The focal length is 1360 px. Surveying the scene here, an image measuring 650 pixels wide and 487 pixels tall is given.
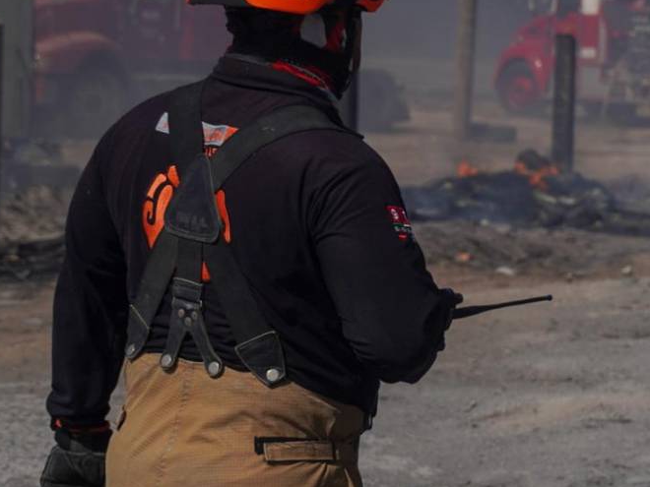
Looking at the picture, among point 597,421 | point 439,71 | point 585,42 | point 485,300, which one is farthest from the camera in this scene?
point 439,71

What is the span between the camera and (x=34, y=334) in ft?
24.8

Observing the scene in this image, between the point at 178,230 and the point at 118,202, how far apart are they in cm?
23

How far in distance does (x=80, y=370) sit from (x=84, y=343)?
0.17ft

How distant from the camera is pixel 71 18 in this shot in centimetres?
1780

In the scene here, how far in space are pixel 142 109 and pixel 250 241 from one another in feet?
1.37

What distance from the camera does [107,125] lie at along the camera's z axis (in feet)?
57.9

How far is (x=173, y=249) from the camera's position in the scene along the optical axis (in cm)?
236

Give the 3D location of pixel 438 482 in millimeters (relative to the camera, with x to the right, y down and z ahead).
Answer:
(428, 901, 5136)

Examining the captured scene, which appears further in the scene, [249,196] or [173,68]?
[173,68]

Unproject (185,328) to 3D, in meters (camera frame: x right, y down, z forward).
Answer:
(-0.24, 0.14, 2.35)

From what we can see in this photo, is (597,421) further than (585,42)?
No

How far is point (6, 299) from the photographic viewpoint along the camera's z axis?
8.49 metres

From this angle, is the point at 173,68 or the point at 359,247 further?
the point at 173,68

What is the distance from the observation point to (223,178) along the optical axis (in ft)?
7.58

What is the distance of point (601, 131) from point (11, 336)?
17455 millimetres

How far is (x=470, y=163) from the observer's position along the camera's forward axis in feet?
57.6

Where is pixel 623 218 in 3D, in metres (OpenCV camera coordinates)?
(2.55, -0.21, 11.50)

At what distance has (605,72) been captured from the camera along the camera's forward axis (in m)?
24.9

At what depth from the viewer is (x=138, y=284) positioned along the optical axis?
2.49 m

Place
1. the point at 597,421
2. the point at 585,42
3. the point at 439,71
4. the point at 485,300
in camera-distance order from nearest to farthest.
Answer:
the point at 597,421, the point at 485,300, the point at 585,42, the point at 439,71

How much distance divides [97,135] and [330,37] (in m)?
15.4

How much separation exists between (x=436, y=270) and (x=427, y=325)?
7.44 metres
